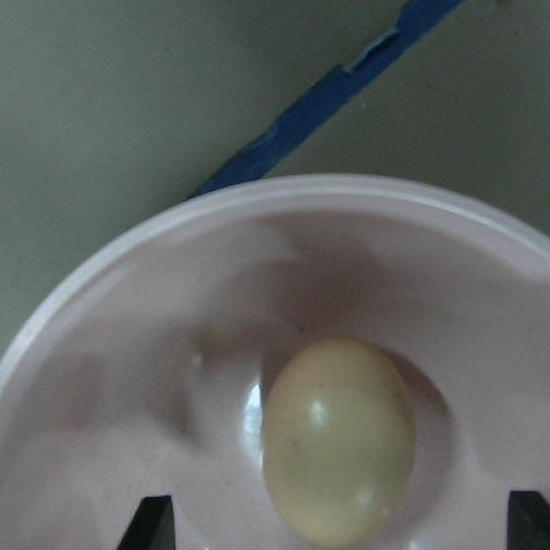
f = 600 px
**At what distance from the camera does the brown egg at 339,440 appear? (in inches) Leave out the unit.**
5.8

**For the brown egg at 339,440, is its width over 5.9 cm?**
no

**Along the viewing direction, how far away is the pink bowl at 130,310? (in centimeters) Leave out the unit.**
13.6

